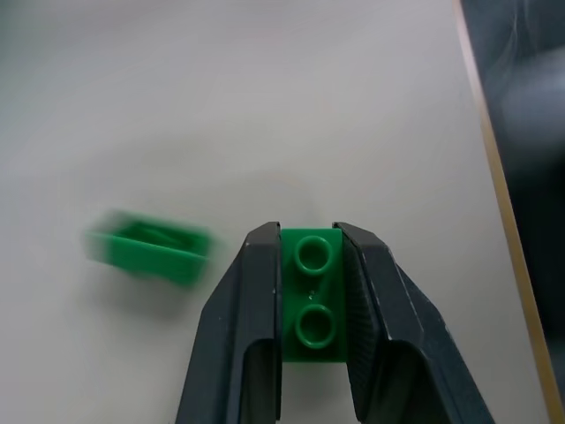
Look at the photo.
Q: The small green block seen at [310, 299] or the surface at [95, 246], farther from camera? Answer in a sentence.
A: I'd go with the surface at [95, 246].
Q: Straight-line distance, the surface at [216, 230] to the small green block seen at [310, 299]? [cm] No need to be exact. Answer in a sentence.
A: That's roughly 4 cm.
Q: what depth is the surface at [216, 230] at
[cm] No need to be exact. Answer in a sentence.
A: Its depth is about 11 cm.
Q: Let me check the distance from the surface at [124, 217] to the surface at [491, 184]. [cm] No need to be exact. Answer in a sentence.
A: The distance is about 12 cm.
